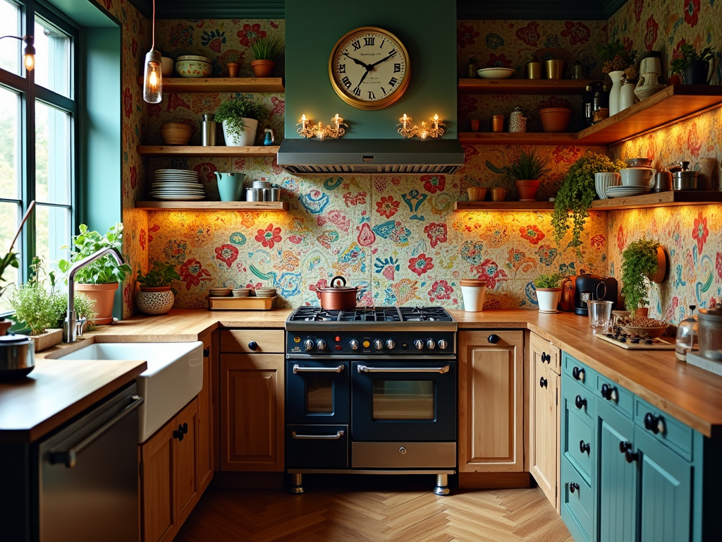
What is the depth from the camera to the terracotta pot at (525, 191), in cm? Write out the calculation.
Edges: (514, 183), (539, 183)
Real size across the view: about 15.4 cm
Size in the image = 539 - 514 = 25 px
Focal length: about 630 px
Depth = focal length * real size / size in the image = 630 * 15.4 / 25 = 388.1 cm
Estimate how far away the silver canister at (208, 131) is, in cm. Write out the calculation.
Edges: (208, 113), (208, 146)
Real size across the view: about 20.4 cm
Size in the image = 146 - 113 = 33 px
Depth = focal length * real size / size in the image = 630 * 20.4 / 33 = 389.5 cm
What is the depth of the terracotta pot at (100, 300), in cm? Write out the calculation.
Edges: (74, 286), (118, 286)
Real size across the view: about 23.3 cm
Size in the image = 118 - 74 = 44 px
Depth = focal length * real size / size in the image = 630 * 23.3 / 44 = 333.6 cm
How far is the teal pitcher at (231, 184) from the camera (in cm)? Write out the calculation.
Edges: (215, 174), (245, 174)
Real size across the view: about 18.6 cm
Size in the image = 245 - 215 = 30 px
Depth = focal length * real size / size in the image = 630 * 18.6 / 30 = 390.6 cm
